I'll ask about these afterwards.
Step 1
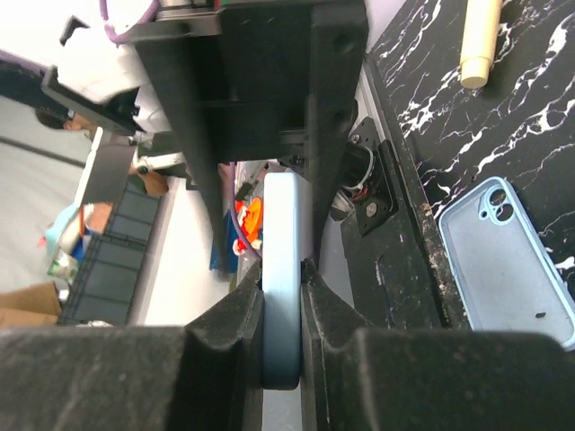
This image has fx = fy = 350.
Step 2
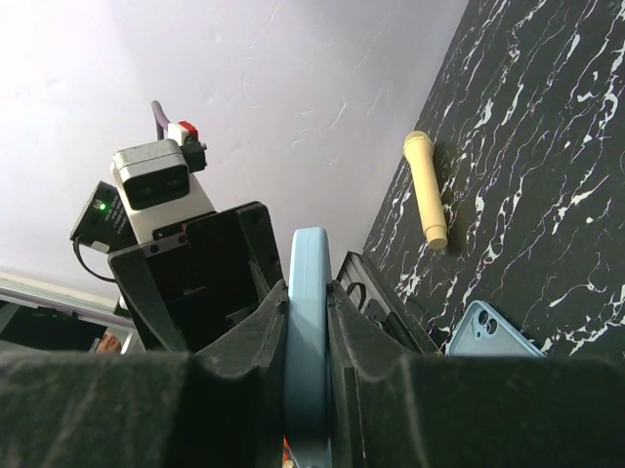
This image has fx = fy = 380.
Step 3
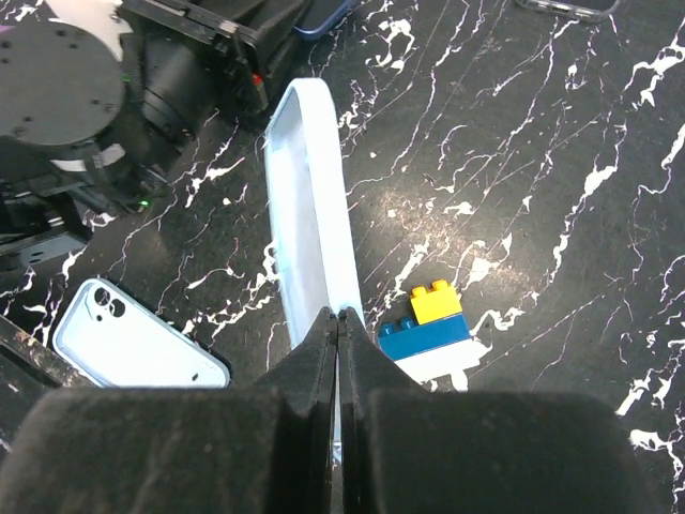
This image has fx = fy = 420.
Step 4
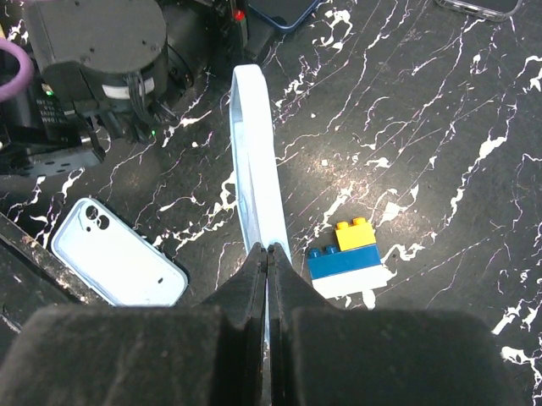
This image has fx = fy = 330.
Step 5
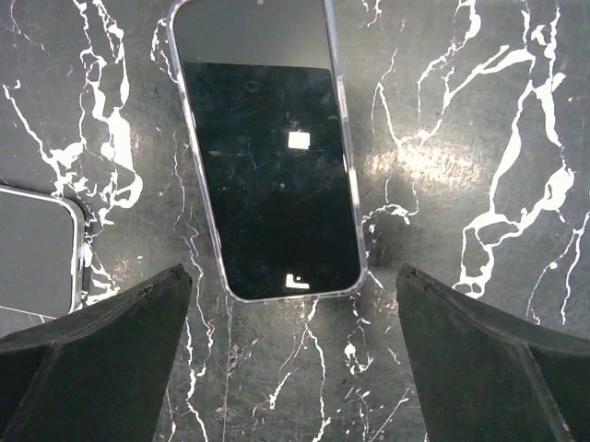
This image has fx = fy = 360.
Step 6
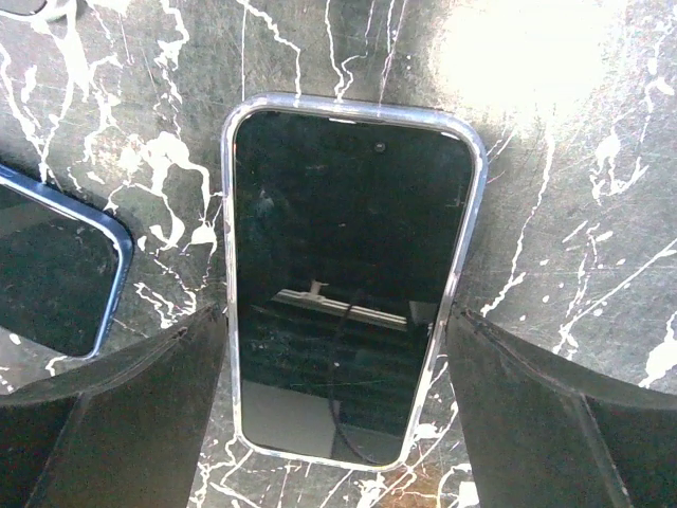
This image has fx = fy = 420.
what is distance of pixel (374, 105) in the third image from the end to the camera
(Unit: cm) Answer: Approximately 32.4 cm.
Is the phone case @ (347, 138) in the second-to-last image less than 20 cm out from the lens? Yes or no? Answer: Yes.
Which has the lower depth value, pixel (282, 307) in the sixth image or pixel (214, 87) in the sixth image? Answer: Pixel (214, 87) in the sixth image.
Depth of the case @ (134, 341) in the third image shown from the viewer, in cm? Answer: Approximately 35.4 cm.
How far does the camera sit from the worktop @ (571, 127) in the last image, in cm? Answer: Approximately 11.8 cm.
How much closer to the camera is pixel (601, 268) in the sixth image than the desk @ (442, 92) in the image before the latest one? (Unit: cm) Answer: 3.0 cm.
